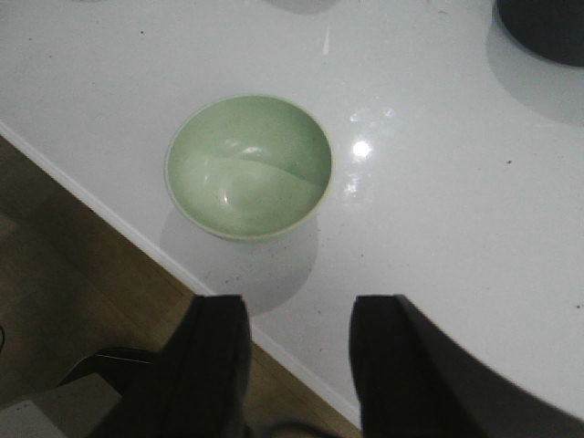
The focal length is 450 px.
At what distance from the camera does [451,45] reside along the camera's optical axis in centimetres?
48.0

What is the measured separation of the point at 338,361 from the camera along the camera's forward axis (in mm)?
352

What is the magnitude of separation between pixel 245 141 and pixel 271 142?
0.076ft

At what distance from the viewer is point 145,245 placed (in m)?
0.40

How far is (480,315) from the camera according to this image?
0.36 metres

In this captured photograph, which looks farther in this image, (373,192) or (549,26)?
(549,26)

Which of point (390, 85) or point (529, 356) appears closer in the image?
point (529, 356)

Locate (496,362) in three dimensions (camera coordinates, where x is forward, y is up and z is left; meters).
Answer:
(0.349, -0.119, -0.160)

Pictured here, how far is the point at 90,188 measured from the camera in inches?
16.43

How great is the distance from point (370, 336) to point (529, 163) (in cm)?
39.2

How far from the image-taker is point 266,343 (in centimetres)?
35.9

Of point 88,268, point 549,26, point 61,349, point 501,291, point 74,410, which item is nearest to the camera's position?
point 501,291

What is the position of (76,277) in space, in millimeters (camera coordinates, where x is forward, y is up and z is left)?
(1163, -178, 547)

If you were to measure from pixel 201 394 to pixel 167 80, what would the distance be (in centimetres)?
43.5

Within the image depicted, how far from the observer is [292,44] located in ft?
1.58

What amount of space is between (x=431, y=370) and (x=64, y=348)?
3.941 feet

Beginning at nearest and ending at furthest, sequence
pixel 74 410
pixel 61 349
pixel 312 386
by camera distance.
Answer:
pixel 312 386 < pixel 74 410 < pixel 61 349

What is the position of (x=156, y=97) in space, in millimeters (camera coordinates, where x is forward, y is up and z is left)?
(457, 112, 134)

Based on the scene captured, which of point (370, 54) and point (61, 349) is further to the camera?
point (61, 349)

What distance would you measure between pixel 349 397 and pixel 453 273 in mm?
132

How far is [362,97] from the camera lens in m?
0.45

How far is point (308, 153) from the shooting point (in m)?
0.39

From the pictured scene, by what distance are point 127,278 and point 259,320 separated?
0.89m
